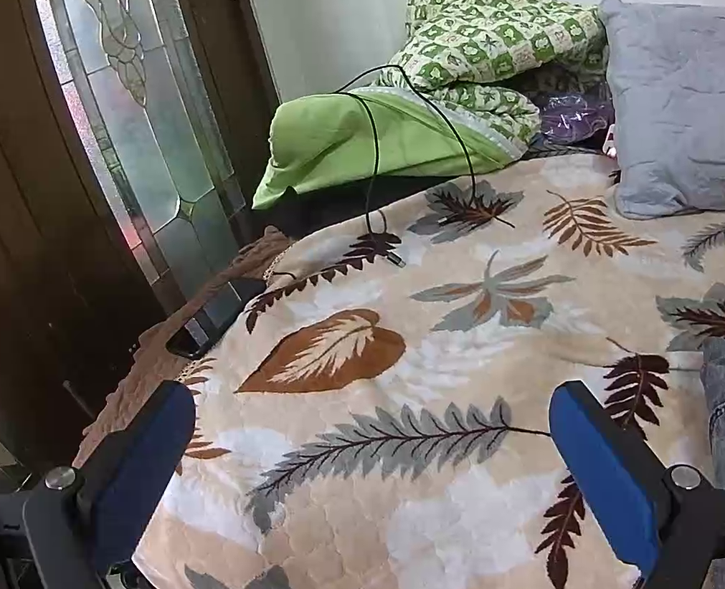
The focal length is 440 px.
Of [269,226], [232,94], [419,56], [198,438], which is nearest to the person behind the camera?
[198,438]

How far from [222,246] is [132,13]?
0.61 metres

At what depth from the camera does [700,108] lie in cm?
44.6

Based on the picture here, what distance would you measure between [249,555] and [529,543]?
204 mm

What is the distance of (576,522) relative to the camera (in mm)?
249

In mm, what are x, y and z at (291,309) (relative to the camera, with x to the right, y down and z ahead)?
(-81, 17, 502)

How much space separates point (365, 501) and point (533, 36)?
67.8 centimetres

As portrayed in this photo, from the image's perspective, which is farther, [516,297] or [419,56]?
[419,56]

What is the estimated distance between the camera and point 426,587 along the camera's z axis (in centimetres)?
24.6

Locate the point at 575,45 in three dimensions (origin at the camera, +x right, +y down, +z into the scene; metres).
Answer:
(0.352, -0.403, 0.578)

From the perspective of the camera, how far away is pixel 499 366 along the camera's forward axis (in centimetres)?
36.9

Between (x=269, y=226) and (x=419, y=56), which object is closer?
(x=419, y=56)

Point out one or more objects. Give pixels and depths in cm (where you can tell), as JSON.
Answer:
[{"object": "bare leaf-print blanket", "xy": [443, 342], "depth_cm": 42.2}, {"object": "dark phone", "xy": [212, 317], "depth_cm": 53.0}, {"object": "black cable", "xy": [376, 144]}]

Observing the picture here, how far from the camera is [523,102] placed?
629 millimetres

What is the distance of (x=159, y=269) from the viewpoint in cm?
89.5

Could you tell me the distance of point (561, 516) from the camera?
0.840ft

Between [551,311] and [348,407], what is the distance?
0.22 m

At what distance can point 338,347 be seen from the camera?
17.17 inches
